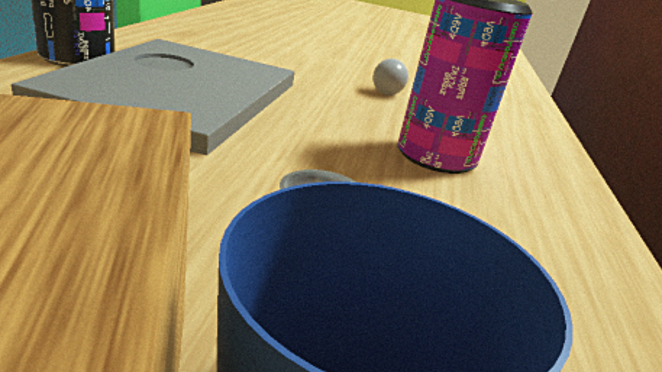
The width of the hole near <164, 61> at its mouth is 5.3 centimeters.
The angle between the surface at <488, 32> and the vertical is 0 degrees.
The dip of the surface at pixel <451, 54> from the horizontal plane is 90 degrees.
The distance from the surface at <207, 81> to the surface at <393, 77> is 19.1 centimeters.
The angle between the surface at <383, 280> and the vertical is 3 degrees.
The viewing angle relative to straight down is 63 degrees.
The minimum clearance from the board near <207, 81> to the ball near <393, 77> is 8.4 centimeters.
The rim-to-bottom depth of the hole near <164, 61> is 0.4 centimeters.
